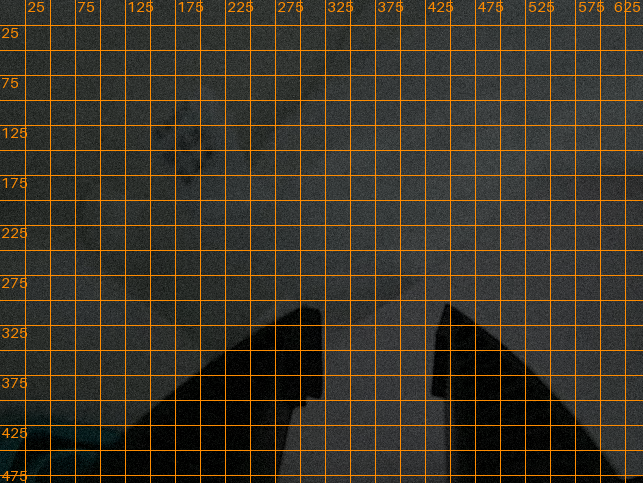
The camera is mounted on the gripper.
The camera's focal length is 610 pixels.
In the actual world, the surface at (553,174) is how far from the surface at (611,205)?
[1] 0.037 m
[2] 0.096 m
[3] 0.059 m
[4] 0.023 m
4
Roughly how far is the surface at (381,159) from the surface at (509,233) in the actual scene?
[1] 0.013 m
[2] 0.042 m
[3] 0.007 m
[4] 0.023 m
2
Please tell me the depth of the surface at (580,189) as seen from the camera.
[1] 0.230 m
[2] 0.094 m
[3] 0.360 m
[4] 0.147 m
4
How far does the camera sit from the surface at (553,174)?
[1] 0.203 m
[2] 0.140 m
2
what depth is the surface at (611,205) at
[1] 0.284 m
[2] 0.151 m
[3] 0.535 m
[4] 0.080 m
2
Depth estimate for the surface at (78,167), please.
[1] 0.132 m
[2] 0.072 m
1
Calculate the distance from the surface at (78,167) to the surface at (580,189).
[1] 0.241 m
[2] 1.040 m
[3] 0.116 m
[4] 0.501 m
3
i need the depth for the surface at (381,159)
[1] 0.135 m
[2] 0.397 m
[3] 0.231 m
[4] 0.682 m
1
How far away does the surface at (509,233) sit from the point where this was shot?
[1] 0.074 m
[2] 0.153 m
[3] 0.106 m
2
